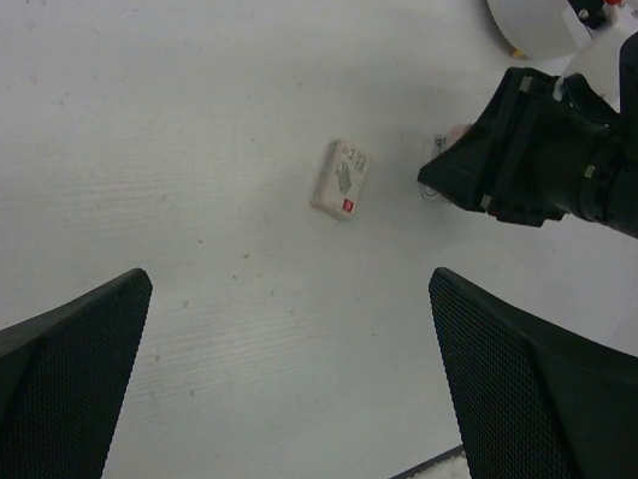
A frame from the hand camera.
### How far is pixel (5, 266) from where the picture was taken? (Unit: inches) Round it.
10 in

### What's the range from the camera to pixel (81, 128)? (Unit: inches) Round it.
10 in

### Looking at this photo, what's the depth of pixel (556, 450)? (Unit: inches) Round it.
3 in

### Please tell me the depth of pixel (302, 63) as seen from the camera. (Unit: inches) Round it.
14 in

